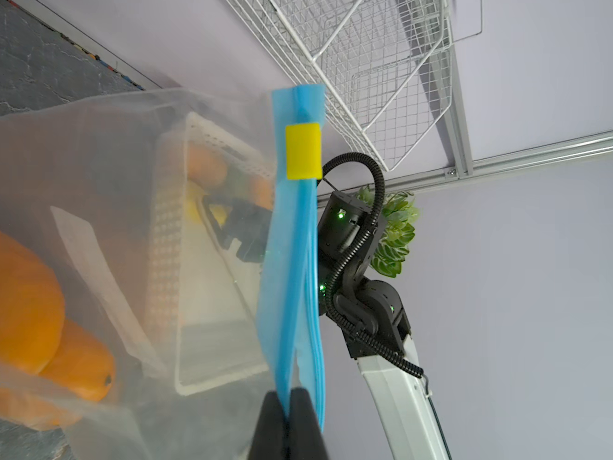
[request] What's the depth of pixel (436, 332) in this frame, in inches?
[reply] Close to 30.1 in.
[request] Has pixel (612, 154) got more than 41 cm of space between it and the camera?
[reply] Yep.
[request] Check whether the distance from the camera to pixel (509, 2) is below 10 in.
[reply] Nope.
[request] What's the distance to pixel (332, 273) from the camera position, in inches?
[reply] It's roughly 13.4 in from the lens.
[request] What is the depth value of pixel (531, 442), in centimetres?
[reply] Approximately 65.9 cm.
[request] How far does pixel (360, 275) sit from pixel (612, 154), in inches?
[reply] My estimate is 26.9 in.
